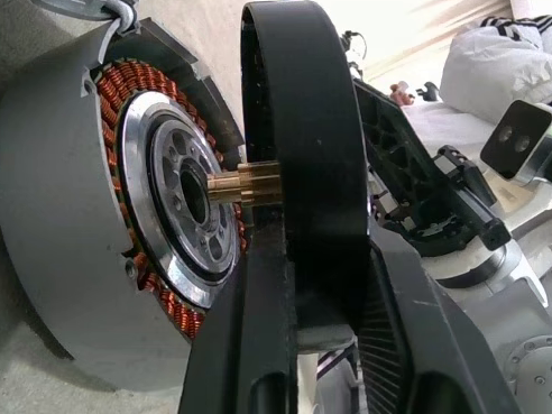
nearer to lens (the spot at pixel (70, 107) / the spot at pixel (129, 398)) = spot at pixel (70, 107)
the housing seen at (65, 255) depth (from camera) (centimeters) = 10
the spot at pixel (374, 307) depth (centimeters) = 7
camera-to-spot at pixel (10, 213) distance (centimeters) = 10
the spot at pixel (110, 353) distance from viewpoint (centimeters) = 11
